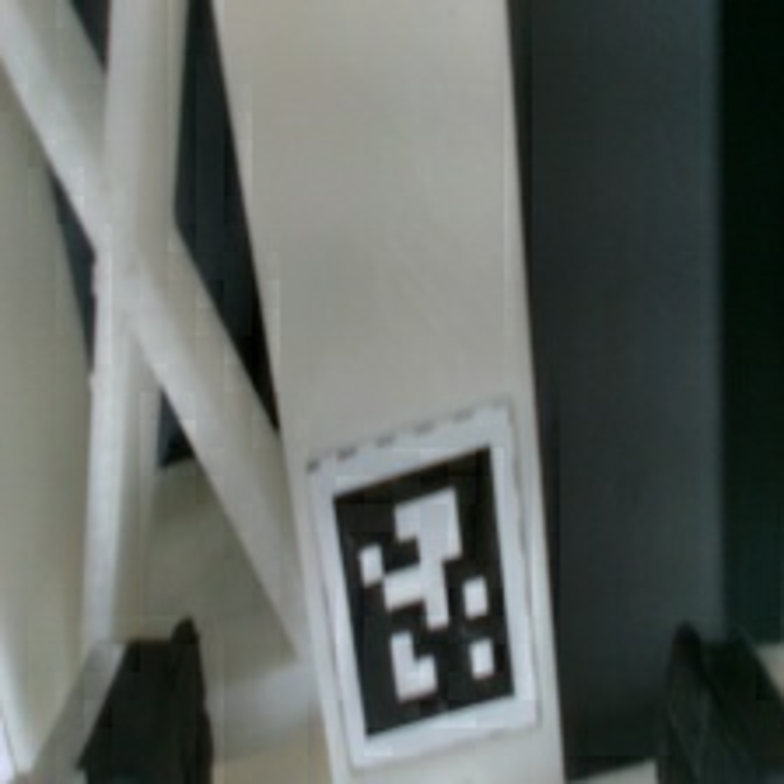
### How wide is the square tag where the fingers would close on it? Tell me briefly.
25 mm, roughly.

